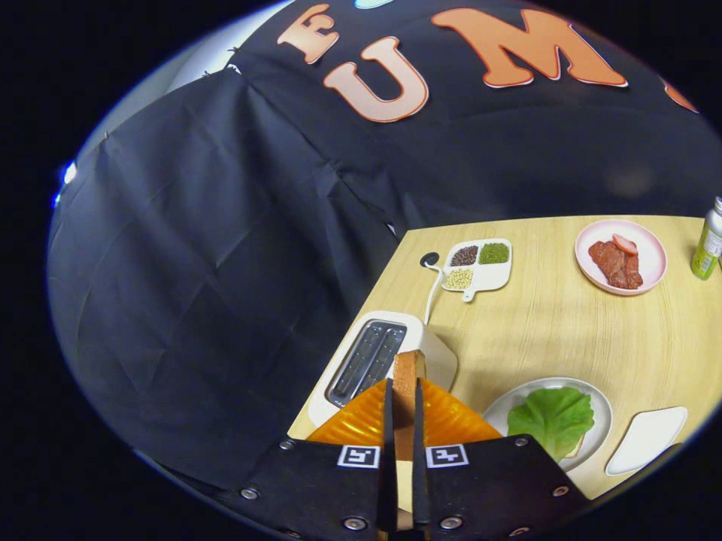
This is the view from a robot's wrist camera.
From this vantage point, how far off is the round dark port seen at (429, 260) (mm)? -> Around 649 mm.
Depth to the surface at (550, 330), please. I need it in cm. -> Around 30.8 cm.
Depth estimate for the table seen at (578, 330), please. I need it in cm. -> Around 27.0 cm.
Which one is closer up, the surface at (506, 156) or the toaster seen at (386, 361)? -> The toaster seen at (386, 361).
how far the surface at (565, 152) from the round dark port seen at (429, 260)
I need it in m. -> Around 0.506 m.
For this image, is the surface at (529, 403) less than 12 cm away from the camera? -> No.
